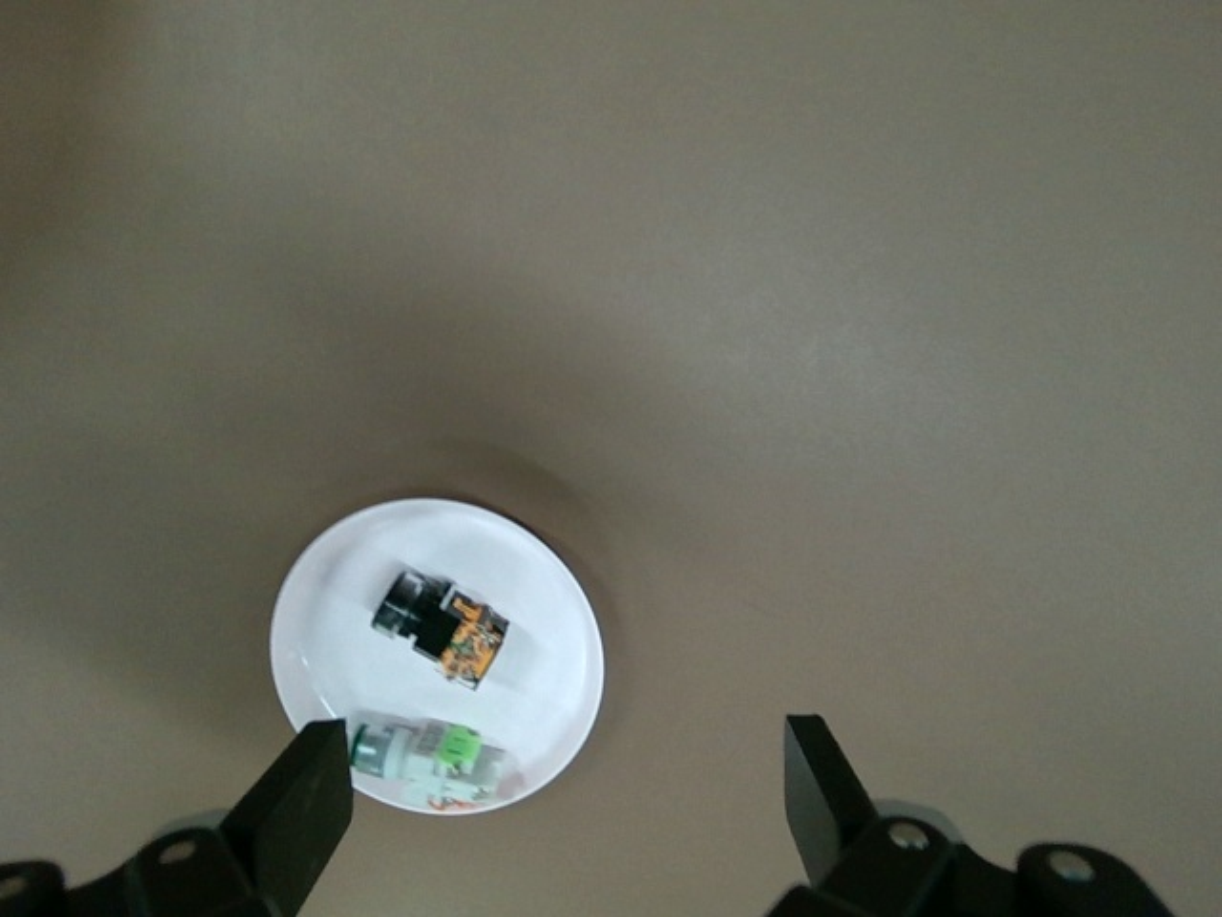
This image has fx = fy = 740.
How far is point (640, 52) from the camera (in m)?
0.36
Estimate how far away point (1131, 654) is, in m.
0.40
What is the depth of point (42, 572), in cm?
42.4
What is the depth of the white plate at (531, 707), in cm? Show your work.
Physical span ≈ 18.4 cm
Edge pixels: (290, 573), (596, 712)
Span in the image = √((596 - 290)² + (712 - 573)²) = 336 px
Depth = focal length · physical span / span in the image = 740 · 18.4 / 336 = 40.5 cm
